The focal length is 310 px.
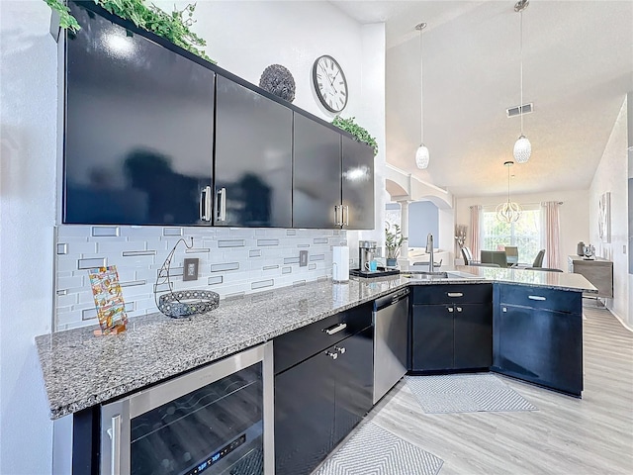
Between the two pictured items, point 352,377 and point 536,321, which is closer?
point 352,377

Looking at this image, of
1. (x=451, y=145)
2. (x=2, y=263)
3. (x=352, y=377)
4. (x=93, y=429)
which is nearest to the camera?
(x=93, y=429)

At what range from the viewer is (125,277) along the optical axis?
4.71ft

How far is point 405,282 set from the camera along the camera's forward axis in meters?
2.62

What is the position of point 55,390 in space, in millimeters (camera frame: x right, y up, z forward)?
(-660, -387, 781)

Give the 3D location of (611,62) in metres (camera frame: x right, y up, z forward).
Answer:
(3.89, 2.30, 4.07)

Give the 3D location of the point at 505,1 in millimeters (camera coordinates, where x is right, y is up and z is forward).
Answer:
(2043, 2544, 3326)

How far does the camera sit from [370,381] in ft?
6.91

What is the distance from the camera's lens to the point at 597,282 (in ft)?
17.4

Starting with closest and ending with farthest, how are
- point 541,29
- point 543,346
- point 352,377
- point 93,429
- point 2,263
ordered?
point 93,429
point 2,263
point 352,377
point 543,346
point 541,29

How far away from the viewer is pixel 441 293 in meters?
2.72

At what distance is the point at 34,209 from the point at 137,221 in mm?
411

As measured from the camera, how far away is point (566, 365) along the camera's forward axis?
96.0 inches

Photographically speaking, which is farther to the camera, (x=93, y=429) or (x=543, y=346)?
(x=543, y=346)

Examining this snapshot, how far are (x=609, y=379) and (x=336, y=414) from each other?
8.74 ft

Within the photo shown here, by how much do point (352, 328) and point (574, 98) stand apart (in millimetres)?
5528

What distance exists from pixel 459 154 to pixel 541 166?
1950 millimetres

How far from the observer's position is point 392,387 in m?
2.50

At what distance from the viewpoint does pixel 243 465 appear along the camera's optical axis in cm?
121

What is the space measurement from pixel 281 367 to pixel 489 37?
15.0 feet

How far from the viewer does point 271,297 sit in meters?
1.98

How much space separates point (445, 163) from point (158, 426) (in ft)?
25.3
